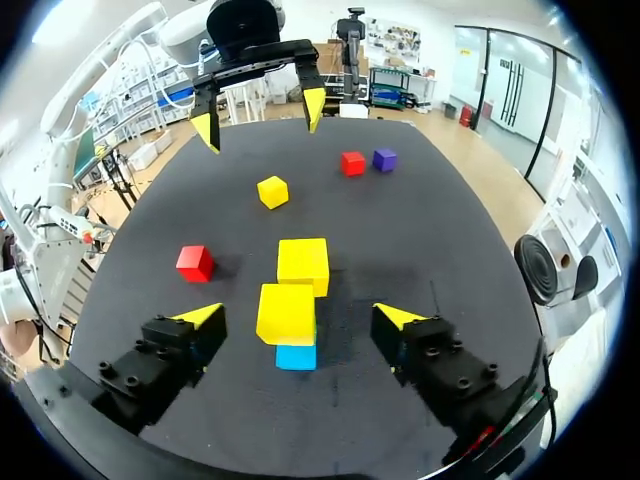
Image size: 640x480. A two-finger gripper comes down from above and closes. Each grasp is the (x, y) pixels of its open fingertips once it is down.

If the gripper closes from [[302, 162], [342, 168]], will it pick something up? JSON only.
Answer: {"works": false, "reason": "finger_hits_object"}

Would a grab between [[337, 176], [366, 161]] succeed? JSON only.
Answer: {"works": true}

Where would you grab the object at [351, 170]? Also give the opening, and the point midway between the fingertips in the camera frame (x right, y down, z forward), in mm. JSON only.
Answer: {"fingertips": [[331, 164], [372, 171]], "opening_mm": 72, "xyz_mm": [78, -110, 342]}

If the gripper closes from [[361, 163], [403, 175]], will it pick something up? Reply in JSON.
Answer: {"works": false, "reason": "slips"}

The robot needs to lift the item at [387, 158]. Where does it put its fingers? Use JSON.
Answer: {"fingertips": [[370, 165], [397, 162]]}

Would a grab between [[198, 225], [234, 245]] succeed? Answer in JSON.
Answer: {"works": false, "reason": "misses"}

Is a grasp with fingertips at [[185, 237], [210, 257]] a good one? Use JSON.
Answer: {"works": false, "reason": "finger_hits_object"}

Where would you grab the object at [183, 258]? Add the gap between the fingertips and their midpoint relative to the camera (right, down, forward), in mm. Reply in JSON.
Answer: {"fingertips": [[173, 268], [228, 263]], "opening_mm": 77, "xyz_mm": [-125, 40, 223]}

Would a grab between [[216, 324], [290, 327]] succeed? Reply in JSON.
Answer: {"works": false, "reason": "finger_hits_object"}

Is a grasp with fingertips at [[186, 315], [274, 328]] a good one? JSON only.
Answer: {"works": false, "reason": "finger_hits_object"}

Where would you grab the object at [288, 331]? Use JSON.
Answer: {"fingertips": [[252, 323], [330, 325]]}

